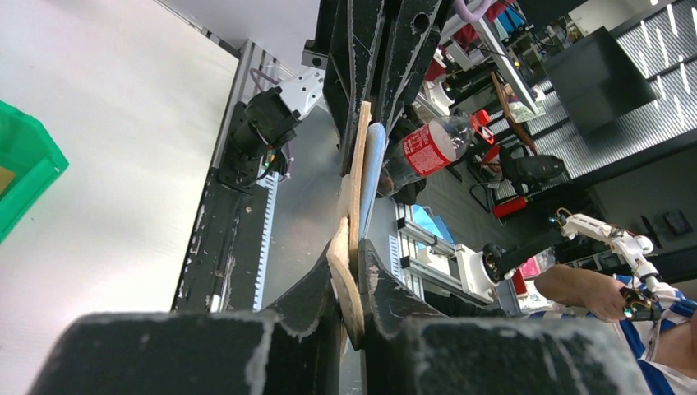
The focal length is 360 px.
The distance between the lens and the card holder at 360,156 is 14 cm.
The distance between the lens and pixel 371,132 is 14 cm.
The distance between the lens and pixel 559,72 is 403 cm.
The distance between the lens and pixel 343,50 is 20 cm.
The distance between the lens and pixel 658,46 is 357 cm.
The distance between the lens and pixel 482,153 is 414 cm.
